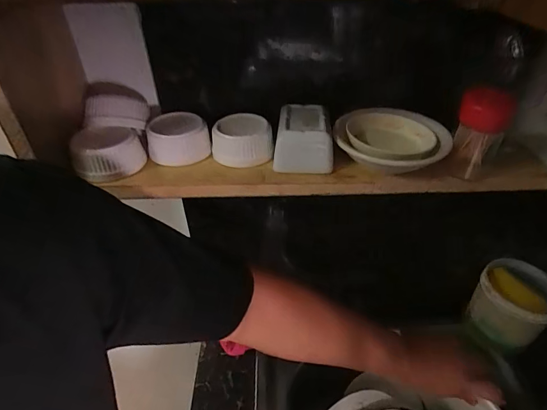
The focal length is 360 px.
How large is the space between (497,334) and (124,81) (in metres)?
0.633

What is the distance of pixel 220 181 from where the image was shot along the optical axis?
1.215 feet

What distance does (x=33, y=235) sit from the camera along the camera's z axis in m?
0.256

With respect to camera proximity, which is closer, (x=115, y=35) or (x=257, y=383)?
(x=115, y=35)

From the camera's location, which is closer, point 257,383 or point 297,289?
point 297,289

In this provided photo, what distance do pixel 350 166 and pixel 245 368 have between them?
378 mm

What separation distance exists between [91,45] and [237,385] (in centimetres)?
49.4

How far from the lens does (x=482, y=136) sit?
0.334 meters

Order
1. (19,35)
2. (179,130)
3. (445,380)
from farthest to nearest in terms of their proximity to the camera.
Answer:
(445,380) > (179,130) > (19,35)

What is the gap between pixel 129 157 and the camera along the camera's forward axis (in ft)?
1.237

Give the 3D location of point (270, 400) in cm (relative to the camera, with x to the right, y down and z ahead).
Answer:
(-0.5, 30.9, 56.8)

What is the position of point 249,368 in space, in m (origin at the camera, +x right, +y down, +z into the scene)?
(-0.037, 0.259, 0.572)

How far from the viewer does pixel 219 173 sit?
0.385 metres

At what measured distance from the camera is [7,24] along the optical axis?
0.277 m

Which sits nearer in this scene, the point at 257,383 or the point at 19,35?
the point at 19,35

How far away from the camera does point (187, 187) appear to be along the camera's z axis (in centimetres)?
36.9

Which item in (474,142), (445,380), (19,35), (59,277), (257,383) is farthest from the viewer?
(257,383)

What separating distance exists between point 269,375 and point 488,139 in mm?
471

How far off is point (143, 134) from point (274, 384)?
1.410ft

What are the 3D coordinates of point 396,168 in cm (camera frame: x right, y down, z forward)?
(12.7, -3.8, 36.2)

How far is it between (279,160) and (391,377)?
0.318 metres

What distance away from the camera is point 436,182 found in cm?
36.9

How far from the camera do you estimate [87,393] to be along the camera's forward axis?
28.0 centimetres
